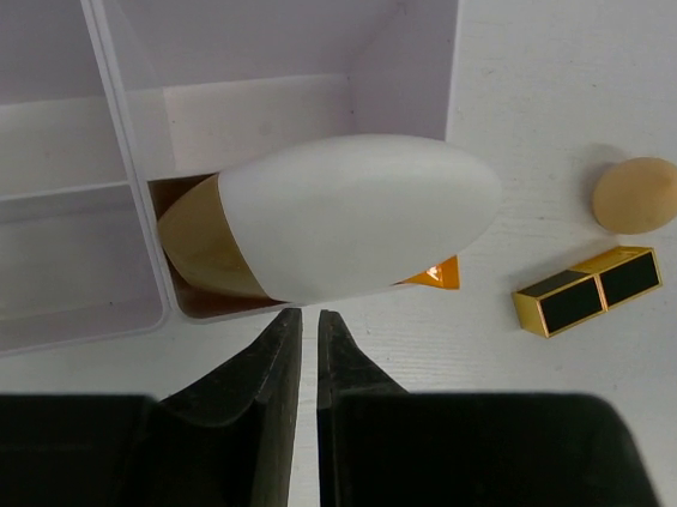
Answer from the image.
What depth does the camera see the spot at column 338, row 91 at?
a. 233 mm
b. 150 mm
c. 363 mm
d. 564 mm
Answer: a
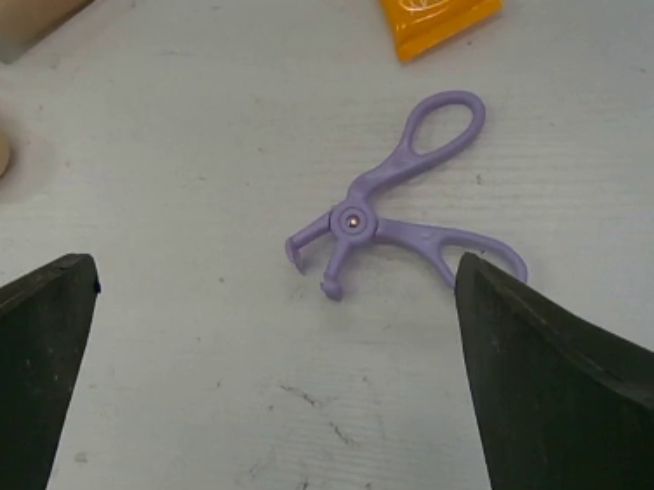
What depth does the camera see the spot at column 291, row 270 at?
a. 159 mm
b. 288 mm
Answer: b
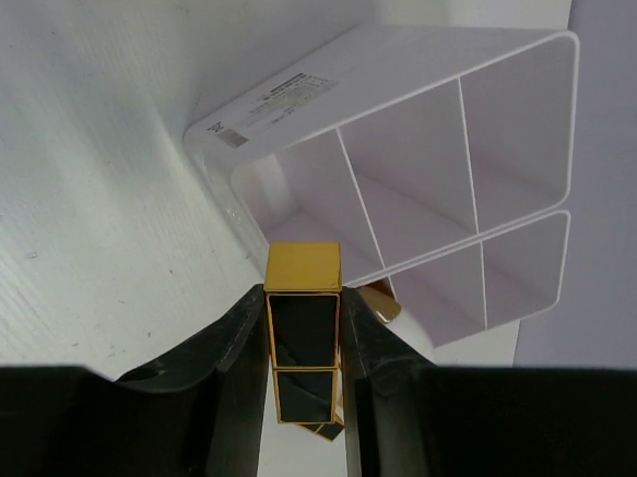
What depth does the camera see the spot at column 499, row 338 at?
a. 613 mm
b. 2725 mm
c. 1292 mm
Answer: a
